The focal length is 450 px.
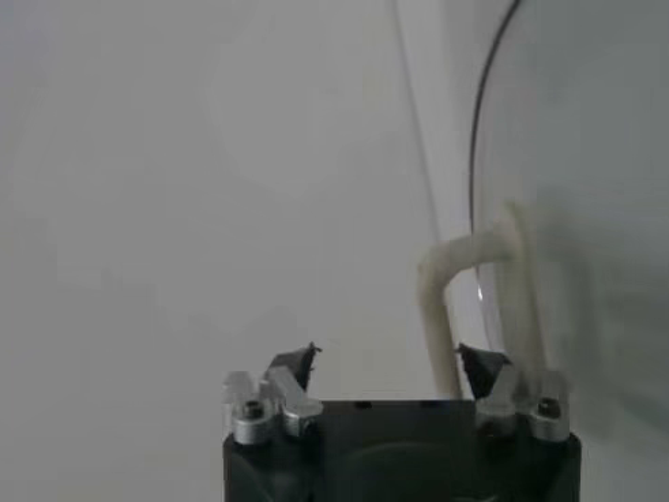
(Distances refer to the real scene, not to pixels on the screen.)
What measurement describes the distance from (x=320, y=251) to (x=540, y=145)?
291 millimetres

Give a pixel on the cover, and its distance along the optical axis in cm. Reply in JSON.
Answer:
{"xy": [649, 205], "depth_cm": 14.4}

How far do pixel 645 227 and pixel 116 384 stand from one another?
1.582ft

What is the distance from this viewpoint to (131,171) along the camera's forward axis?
470 mm

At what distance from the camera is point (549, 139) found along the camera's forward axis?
0.202m

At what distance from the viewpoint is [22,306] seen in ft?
1.533

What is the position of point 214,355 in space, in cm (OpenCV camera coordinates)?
(-12.3, 10.8, 47.2)

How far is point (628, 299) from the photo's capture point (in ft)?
0.542

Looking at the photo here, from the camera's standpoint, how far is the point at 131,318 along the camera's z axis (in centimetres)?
47.0

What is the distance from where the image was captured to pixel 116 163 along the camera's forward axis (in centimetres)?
47.0

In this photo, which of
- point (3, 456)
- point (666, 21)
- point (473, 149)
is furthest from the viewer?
point (3, 456)

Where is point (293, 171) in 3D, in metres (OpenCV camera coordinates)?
(-0.042, -0.083, 0.473)

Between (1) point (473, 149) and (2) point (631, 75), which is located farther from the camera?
(1) point (473, 149)

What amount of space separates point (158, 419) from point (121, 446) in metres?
0.045

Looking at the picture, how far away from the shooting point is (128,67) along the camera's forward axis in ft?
1.539

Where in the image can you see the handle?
(436, 303)

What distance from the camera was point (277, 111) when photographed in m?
0.472

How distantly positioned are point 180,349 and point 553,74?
0.420 m

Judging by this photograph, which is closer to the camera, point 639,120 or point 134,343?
point 639,120
